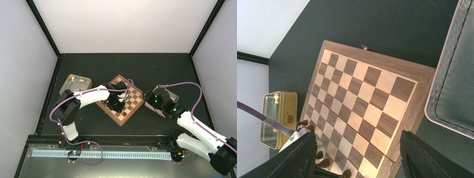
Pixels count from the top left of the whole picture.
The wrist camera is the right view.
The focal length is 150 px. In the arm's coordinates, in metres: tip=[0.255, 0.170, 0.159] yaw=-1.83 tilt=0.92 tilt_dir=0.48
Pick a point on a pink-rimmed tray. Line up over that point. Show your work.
Pink-rimmed tray: at (455, 74)
Going straight down, the gripper lands at: (428, 126)
Gap right in the image ≈ 0.040 m
Gap up in the image ≈ 0.068 m
Image right, in the arm's axes = (cos(yaw), sin(yaw)) = (cos(-1.83), sin(-1.83)) = (-0.256, -0.967)
Image up, in the arm's axes = (-sin(yaw), cos(yaw)) = (0.967, -0.256)
Move = gap right · image right + gap up · image up = 0.040 · (-0.256, -0.967) + 0.068 · (0.967, -0.256) = (0.056, -0.056) m
Goal = tip + move = (0.255, 0.170) + (0.056, -0.056) = (0.311, 0.114) m
Length of the move = √(0.056² + (-0.056)²) = 0.079 m
Lined up already (within 0.02 m)? 0.079 ≥ 0.02, so no
